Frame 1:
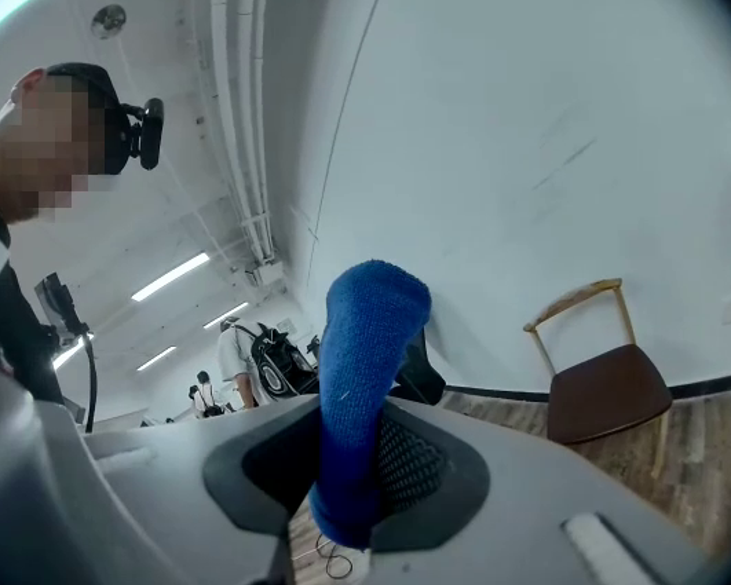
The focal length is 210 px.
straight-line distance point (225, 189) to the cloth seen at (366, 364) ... 3.32 metres
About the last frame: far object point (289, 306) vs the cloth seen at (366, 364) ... point (289, 306)
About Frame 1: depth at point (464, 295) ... 1.17 metres
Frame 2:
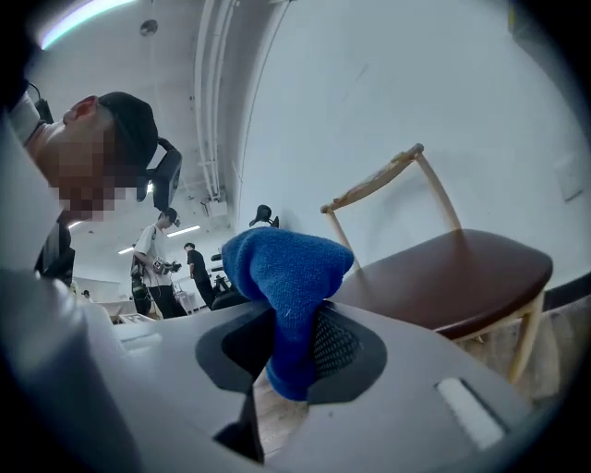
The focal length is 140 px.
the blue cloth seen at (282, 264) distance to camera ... 0.08 metres
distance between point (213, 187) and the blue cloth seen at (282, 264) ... 3.65 metres
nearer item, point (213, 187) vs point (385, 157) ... point (385, 157)
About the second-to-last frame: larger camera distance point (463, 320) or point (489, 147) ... point (463, 320)
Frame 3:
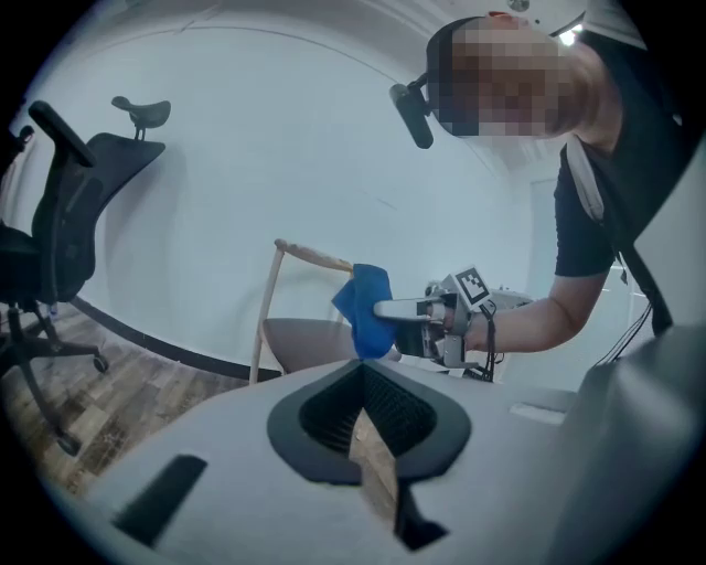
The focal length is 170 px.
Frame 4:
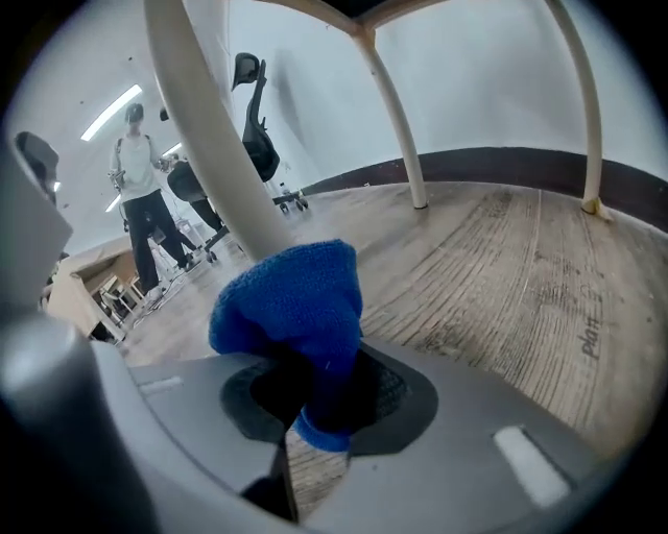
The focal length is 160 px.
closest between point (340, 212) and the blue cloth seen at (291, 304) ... the blue cloth seen at (291, 304)
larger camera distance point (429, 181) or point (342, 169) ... point (342, 169)
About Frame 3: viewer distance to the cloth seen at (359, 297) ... 0.23 metres
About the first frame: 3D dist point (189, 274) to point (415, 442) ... 4.41 metres
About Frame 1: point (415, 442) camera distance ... 0.07 metres
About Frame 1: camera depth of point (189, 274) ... 3.06 metres
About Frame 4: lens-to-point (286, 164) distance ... 1.40 metres
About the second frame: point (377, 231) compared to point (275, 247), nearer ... point (275, 247)
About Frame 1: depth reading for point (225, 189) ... 2.36 metres
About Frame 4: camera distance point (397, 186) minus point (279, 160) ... -0.32 metres
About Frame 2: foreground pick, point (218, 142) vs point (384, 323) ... point (384, 323)
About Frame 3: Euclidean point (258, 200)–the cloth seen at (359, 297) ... 0.71 metres
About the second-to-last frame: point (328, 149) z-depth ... 0.72 metres
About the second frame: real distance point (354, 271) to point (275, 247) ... 0.46 metres
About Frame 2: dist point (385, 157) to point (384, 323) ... 0.59 metres
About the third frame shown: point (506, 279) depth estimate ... 1.48 metres
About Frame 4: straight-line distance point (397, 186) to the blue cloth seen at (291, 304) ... 0.57 metres
